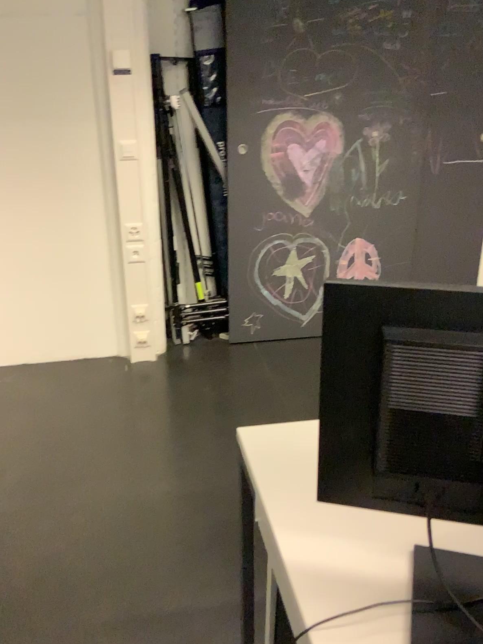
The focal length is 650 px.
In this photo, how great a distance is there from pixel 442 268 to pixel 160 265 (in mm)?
1579

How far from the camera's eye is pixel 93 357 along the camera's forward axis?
3.44m

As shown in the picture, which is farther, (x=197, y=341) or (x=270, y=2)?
(x=197, y=341)

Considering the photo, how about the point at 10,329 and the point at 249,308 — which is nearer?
the point at 10,329

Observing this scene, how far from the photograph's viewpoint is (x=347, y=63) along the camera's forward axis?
10.3 feet

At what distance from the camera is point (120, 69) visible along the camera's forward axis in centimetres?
289

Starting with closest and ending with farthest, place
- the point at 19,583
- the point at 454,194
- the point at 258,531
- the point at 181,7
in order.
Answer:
the point at 258,531 → the point at 19,583 → the point at 181,7 → the point at 454,194

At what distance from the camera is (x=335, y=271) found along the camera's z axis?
3484 millimetres

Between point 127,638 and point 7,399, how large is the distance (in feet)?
5.07

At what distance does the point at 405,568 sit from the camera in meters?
1.06

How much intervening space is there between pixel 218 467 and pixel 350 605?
1589 millimetres

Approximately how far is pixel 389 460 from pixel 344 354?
176 millimetres

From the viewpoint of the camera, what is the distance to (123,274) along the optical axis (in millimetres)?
3232

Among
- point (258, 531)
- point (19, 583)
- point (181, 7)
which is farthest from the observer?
point (181, 7)

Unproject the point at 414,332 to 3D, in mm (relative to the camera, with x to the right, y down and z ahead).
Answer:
(223, 14, 848)

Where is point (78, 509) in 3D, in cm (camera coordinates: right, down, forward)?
(-58, 67, 230)

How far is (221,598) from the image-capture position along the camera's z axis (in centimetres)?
193

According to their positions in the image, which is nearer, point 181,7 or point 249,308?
point 181,7

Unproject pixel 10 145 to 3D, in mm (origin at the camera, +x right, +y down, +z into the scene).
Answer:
(-1071, -817, 2967)

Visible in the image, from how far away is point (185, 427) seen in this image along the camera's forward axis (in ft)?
9.24

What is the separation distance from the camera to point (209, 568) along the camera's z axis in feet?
6.70

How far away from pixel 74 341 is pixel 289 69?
1.75 metres

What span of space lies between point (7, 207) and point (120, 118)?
2.27ft
